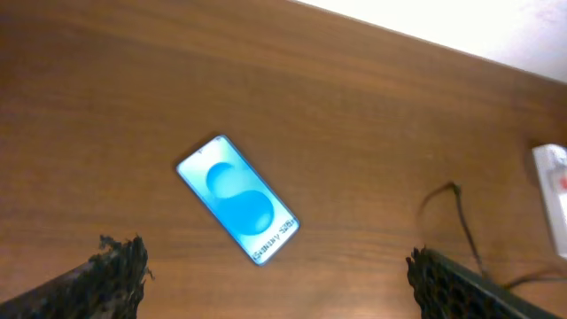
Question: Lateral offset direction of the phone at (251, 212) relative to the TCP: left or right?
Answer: left

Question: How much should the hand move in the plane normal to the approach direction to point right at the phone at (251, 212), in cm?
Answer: left 4 centimetres, down 14 centimetres

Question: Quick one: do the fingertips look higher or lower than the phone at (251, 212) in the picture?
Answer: lower

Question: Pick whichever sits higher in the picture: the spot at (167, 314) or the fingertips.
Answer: the fingertips

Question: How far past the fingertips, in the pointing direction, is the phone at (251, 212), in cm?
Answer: roughly 22 centimetres

